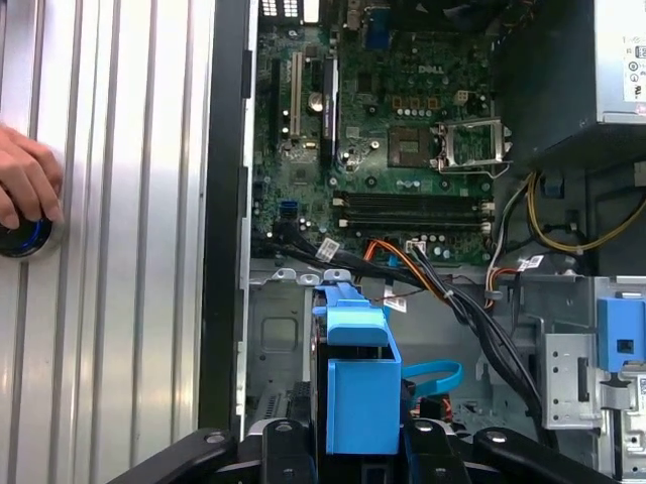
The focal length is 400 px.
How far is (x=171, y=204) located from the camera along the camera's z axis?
0.418 meters

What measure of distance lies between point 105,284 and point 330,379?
376 mm

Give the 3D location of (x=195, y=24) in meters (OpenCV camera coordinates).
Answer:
(-0.136, -0.242, 0.432)

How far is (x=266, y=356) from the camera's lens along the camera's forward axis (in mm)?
405

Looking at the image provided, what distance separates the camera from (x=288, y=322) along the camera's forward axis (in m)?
0.407

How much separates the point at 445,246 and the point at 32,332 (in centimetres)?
42.8

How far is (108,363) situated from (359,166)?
325 mm

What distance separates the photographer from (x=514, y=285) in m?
0.341

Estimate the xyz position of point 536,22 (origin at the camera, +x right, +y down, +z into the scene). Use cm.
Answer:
(18.8, -19.6, 34.5)

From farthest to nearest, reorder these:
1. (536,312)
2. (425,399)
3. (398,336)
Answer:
1. (398,336)
2. (536,312)
3. (425,399)

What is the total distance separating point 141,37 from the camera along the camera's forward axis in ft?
1.406

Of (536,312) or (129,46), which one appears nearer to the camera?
(536,312)

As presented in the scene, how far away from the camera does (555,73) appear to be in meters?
0.317

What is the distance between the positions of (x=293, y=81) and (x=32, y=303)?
1.142 ft

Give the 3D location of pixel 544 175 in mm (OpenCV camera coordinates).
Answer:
(233, -74, 414)

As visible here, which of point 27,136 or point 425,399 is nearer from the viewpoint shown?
point 425,399

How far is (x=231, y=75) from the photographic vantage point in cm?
24.7

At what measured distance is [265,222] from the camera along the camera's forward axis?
397mm

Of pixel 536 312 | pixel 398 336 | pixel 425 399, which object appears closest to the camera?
pixel 425 399

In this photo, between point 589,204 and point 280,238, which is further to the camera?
point 589,204

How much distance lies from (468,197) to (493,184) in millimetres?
41

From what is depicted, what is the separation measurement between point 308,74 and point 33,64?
0.967 ft

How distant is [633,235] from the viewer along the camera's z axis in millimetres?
351
